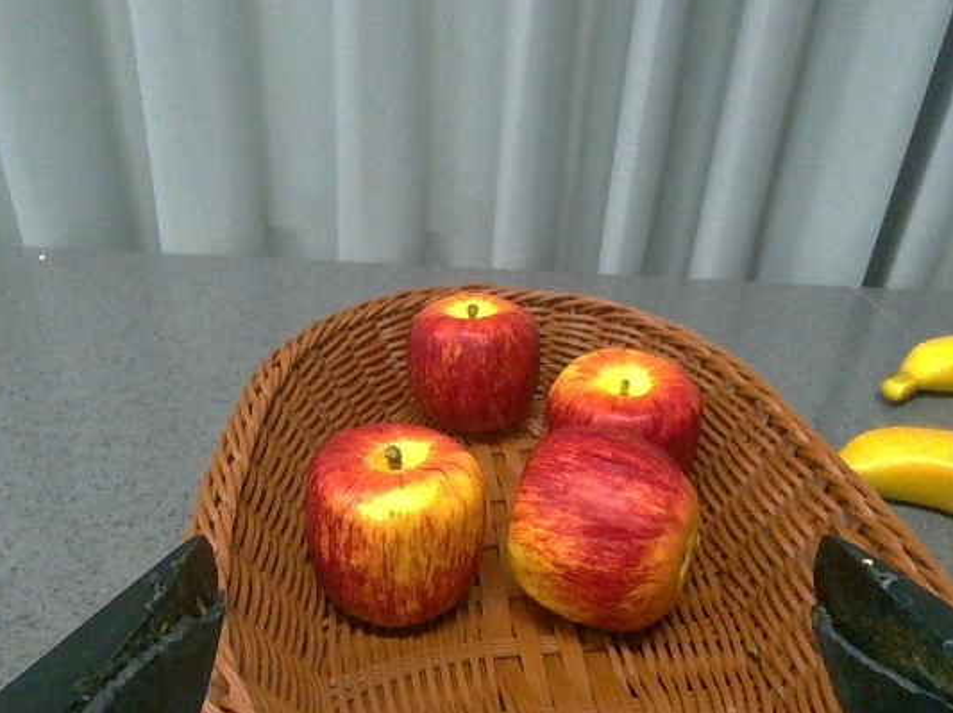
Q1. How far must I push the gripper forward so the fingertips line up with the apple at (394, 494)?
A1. approximately 11.3cm

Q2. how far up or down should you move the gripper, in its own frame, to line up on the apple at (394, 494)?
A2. down: 7.8cm

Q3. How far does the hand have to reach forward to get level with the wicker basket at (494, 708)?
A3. approximately 7.7cm

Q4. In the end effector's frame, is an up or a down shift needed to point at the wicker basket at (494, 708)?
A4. down

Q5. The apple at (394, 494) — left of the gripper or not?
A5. yes

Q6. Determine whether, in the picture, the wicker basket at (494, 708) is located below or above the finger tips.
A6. below

